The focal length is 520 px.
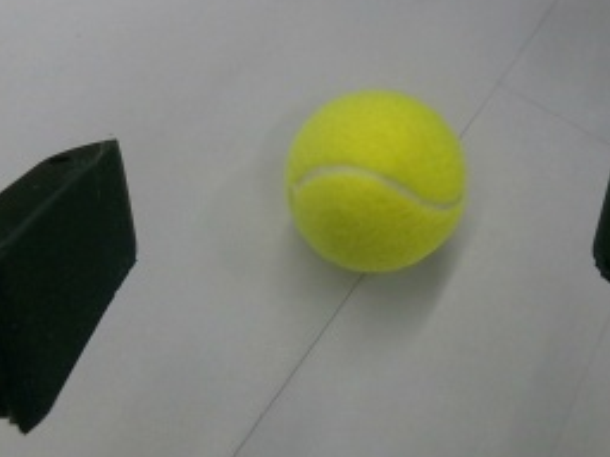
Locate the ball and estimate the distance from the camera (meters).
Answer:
(375,179), 0.161 meters

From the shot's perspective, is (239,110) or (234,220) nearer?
(234,220)

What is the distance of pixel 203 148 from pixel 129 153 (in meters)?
0.03

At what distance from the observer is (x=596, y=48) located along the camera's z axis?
27.8 cm

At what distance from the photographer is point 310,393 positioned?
0.19 metres

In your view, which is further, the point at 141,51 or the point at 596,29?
the point at 596,29

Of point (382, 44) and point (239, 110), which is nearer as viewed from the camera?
point (239, 110)

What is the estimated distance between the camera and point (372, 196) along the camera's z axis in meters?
0.16

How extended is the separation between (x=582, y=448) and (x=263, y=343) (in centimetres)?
12.1

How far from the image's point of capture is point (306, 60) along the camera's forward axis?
0.26m

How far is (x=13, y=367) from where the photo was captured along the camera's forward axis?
67 mm

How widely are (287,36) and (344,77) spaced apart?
1.59 inches

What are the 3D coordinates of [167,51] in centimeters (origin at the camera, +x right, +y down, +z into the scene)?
(-6.9, -9.0, 26.2)

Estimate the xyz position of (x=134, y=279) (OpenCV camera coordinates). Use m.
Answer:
(-0.066, 0.020, 0.205)

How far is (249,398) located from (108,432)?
4.8 centimetres

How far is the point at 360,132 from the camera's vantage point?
0.16 m

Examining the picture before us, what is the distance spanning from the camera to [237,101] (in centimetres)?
24.9

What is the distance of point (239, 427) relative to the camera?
0.18m
